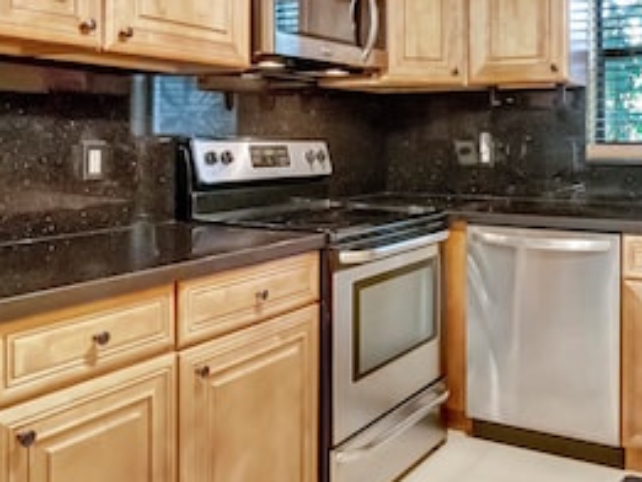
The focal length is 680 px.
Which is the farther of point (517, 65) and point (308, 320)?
point (517, 65)

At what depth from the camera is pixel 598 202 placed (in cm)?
276

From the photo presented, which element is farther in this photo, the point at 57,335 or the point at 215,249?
the point at 215,249

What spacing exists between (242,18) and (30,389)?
47.4 inches

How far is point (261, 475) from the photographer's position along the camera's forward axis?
2.02 meters

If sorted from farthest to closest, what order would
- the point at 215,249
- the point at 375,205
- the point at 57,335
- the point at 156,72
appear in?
1. the point at 375,205
2. the point at 156,72
3. the point at 215,249
4. the point at 57,335

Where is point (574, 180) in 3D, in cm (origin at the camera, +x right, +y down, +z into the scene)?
(113, -27, 287)

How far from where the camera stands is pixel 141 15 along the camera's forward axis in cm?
188

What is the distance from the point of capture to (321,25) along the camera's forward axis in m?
2.33

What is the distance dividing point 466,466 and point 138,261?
4.92 feet

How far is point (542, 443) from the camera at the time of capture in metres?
2.61

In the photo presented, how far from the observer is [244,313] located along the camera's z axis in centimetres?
191

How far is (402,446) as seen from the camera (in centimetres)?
250

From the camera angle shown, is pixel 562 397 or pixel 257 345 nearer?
pixel 257 345

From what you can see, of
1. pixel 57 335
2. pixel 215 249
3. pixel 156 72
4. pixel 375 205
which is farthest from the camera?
pixel 375 205

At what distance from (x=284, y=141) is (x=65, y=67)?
0.92 metres

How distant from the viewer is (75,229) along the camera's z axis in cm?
219

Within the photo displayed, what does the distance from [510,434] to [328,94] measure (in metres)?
1.62

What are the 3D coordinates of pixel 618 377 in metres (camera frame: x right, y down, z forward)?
(1.07, 0.49, 2.37)

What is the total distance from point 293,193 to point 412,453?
1.11 meters

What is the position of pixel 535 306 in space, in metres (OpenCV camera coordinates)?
(0.81, 0.24, 2.49)

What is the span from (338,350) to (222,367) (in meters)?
0.44

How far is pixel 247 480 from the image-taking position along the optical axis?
1.98m
